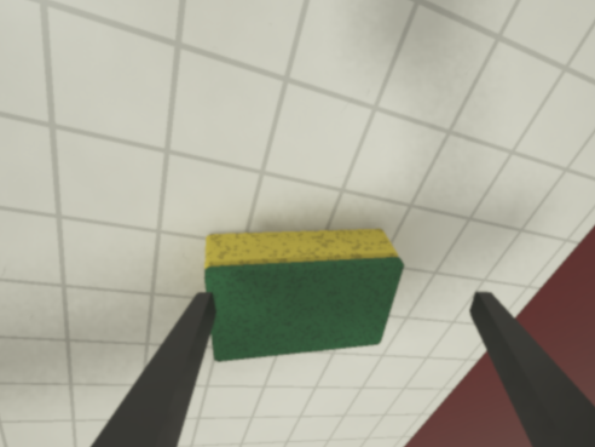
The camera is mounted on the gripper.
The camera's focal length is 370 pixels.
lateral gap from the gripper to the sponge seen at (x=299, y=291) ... 1.6cm left
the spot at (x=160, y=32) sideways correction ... 5.8cm left
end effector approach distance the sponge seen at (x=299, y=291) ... 3.1cm
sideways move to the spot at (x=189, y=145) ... 5.7cm left
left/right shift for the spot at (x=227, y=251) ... 4.6cm left
